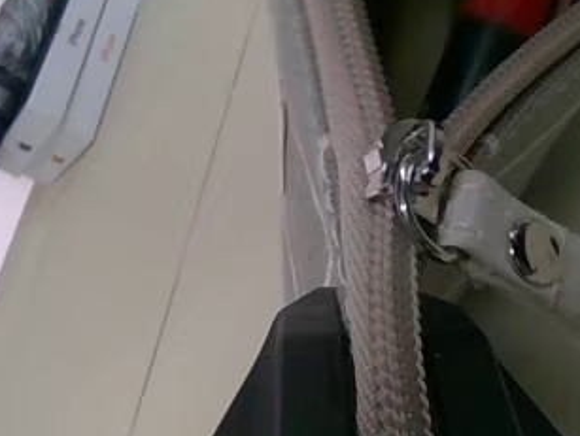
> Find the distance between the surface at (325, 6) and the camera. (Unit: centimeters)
8.8 centimeters
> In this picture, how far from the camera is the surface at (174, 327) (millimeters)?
301 millimeters
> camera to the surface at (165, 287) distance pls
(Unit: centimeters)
32.6 centimeters
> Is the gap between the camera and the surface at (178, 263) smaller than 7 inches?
no
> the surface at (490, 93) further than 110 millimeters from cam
no
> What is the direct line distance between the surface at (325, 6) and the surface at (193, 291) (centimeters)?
22.4 centimeters
